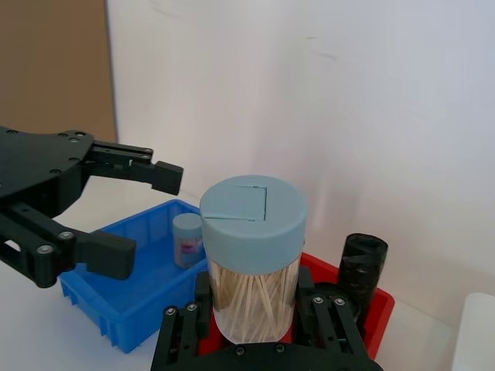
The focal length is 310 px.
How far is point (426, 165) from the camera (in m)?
0.412
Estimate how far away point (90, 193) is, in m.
0.703
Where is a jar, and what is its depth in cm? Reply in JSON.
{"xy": [253, 214], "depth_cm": 12.1}
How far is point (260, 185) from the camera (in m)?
0.137
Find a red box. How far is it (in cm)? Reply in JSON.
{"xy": [323, 272], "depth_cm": 43.8}
